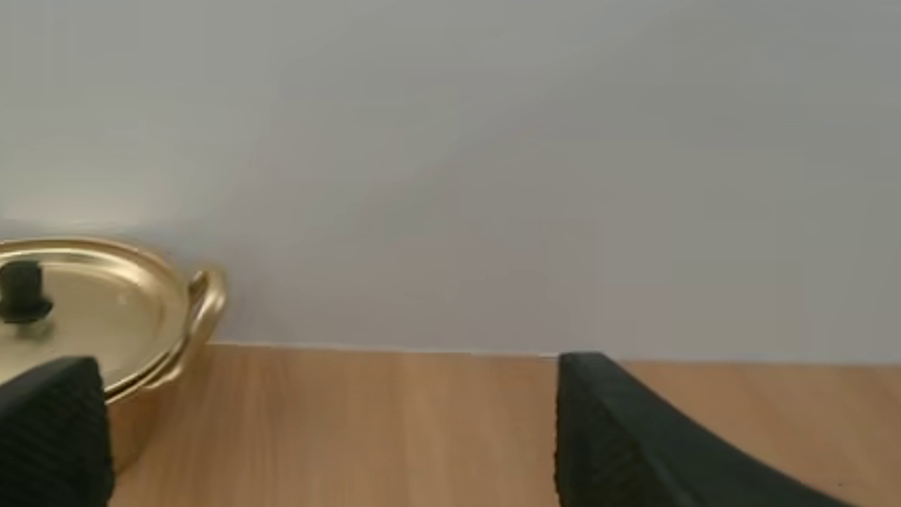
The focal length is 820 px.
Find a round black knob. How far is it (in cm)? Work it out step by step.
Location: (26, 305)
Edge pixels: (23, 261), (23, 322)
Apparent size = 322 − 261 = 61 px
Real size ≈ 3.1 cm
Distance from the camera = focal length × real size ÷ apparent size = 820 × 3.1 ÷ 61 = 41.7 cm
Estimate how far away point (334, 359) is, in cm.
54.2
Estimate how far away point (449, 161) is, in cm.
50.2
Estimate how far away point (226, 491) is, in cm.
42.9
